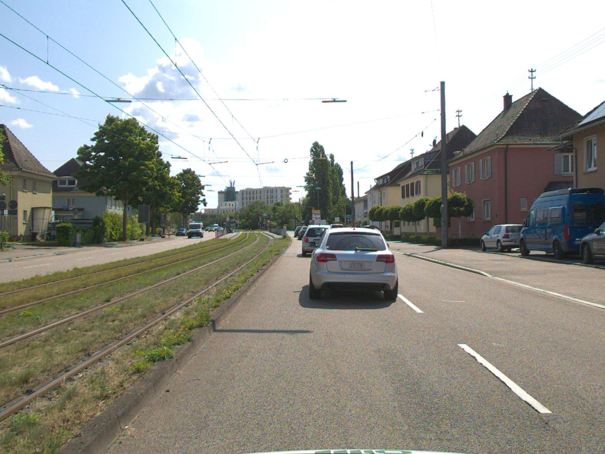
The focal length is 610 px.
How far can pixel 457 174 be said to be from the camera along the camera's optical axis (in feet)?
170

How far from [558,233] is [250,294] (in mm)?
16386

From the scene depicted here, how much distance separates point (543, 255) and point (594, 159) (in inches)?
221

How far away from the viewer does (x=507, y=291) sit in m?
14.4

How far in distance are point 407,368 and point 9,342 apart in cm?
503

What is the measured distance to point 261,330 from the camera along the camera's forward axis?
8.94 meters

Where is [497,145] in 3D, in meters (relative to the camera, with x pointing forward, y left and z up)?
(41.35, -13.38, 5.31)

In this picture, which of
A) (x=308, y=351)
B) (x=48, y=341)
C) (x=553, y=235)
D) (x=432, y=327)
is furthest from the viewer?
(x=553, y=235)

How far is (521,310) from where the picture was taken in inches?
436

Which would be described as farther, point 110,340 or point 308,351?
point 110,340

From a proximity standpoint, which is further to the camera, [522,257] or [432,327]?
[522,257]

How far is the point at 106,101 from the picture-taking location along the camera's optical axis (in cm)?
4043

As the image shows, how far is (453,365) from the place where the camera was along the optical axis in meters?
6.67

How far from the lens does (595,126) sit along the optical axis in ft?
90.4

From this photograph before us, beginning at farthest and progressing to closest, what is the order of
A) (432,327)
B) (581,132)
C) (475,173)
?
(475,173) → (581,132) → (432,327)

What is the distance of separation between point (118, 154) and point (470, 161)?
35863mm

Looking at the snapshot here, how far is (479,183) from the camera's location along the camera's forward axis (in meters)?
45.5

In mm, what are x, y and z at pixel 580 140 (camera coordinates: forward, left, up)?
(29066, -13534, 3984)

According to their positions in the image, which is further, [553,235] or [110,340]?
[553,235]

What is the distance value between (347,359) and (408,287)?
842 centimetres

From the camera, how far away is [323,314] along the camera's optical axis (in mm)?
10695

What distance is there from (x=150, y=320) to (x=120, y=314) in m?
0.95

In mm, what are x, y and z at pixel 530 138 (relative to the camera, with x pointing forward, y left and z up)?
(41298, -15662, 5811)
